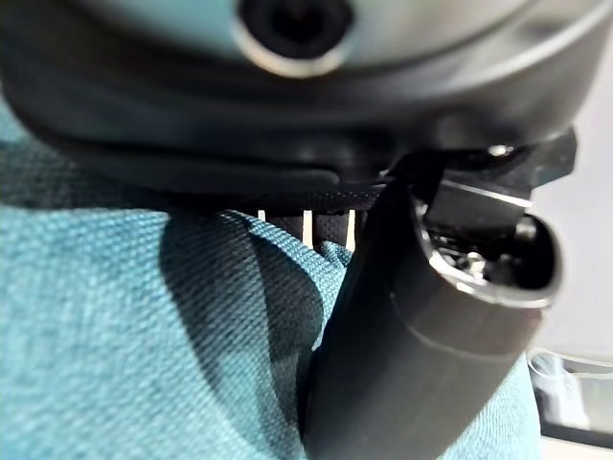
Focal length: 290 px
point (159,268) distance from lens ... 6.9 cm
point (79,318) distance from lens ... 6.3 cm
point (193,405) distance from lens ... 6.0 cm
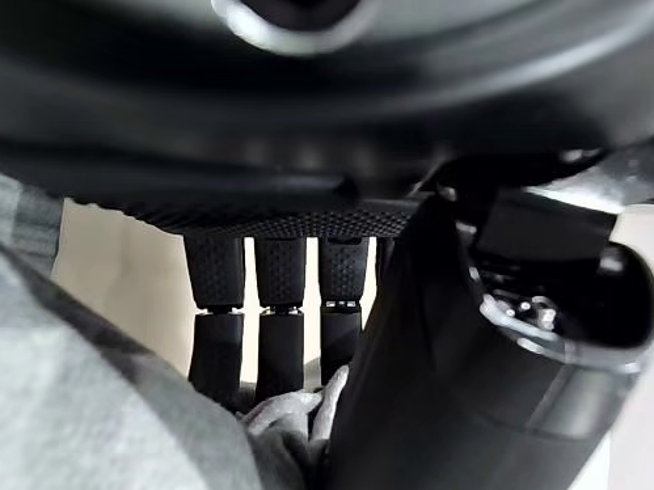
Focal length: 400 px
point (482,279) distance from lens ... 6.2 cm
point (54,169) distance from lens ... 6.3 cm
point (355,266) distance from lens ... 13.9 cm
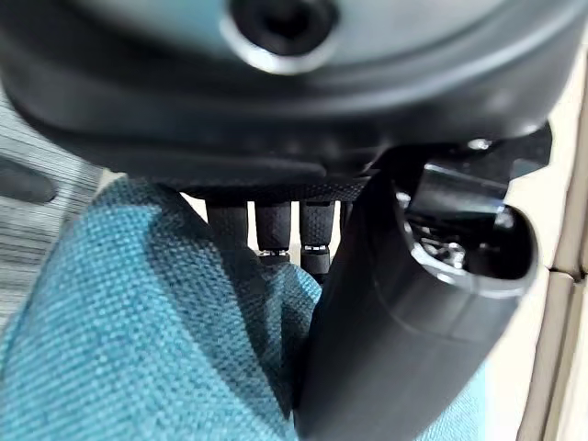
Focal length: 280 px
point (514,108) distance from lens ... 5.3 cm
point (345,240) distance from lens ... 6.9 cm
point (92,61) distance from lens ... 4.3 cm
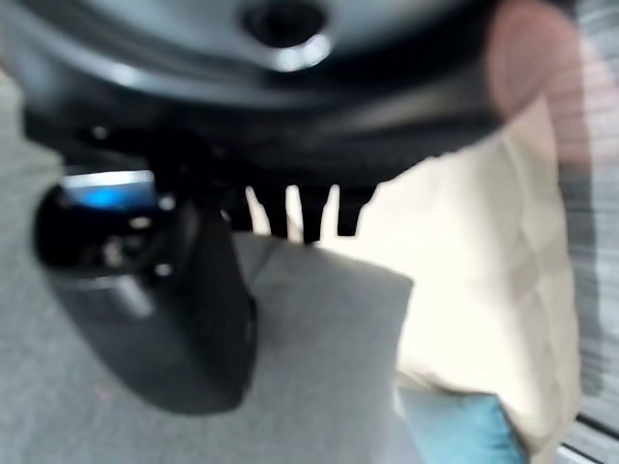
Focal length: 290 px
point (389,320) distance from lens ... 13.3 cm
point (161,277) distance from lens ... 6.0 cm
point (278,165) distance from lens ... 6.9 cm
